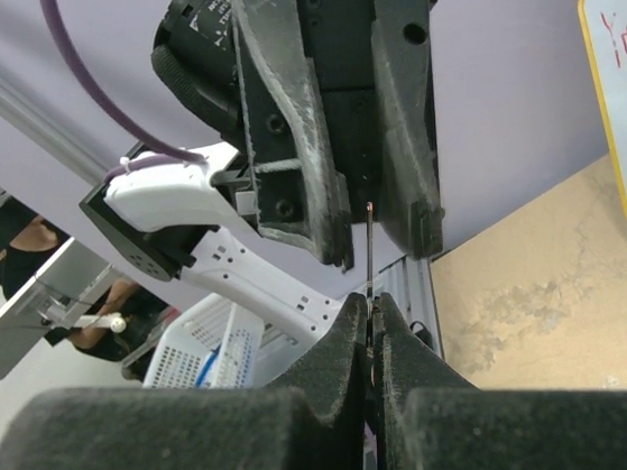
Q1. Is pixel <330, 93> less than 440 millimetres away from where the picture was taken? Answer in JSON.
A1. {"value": true}

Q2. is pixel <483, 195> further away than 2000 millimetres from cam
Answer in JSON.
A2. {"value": false}

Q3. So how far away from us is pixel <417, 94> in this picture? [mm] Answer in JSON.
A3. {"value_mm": 141}

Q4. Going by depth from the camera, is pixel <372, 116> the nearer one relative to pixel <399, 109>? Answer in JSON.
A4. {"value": false}

